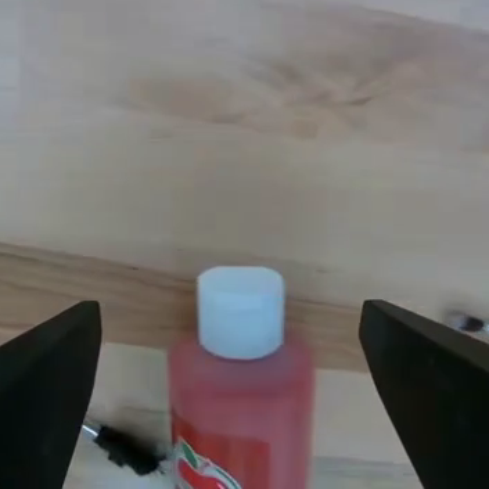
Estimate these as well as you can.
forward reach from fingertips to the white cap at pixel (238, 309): 0.02 m.
